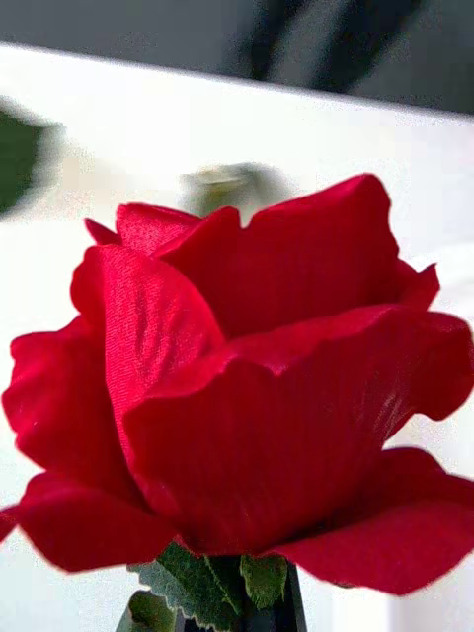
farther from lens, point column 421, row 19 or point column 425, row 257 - Point column 421, row 19.
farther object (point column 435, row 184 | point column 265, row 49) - Point column 265, row 49.
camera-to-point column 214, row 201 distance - 11.5 inches.
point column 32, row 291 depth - 10.3 inches.
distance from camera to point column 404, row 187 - 13.1 inches.
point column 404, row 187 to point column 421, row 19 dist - 59.6 inches.
